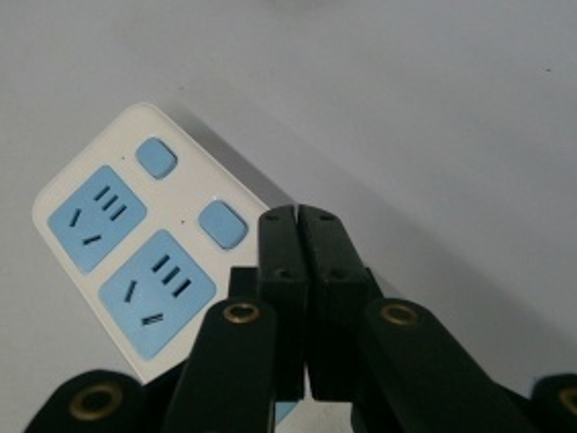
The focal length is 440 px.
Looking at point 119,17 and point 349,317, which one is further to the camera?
point 119,17

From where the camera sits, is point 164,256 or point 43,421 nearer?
point 43,421

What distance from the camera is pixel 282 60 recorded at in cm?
21.1

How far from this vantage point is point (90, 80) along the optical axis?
235 mm

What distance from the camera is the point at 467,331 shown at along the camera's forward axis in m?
0.154

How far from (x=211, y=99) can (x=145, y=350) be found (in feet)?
0.402

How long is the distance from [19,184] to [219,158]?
0.367ft

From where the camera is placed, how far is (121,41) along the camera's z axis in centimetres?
24.1

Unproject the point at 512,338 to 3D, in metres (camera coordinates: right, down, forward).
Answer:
(0.072, 0.039, 0.151)

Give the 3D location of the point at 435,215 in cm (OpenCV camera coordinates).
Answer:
(5.4, -0.1, 17.0)

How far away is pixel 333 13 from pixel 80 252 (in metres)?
0.159

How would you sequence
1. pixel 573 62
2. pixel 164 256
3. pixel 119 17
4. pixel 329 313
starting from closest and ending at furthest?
pixel 329 313, pixel 164 256, pixel 573 62, pixel 119 17

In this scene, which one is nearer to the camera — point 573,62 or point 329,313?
point 329,313

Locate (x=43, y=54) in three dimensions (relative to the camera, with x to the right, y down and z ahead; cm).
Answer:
(-14.7, -9.8, 25.2)

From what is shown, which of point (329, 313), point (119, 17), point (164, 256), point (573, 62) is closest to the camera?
point (329, 313)

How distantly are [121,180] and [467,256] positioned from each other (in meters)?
0.132

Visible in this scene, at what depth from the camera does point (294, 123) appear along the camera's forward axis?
19.7 centimetres

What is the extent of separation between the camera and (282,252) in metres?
0.084

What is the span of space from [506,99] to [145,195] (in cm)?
14.5

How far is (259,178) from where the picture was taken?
191 mm

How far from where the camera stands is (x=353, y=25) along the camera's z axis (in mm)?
209

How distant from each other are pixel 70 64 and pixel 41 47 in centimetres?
3.0

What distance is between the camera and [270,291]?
0.243 ft
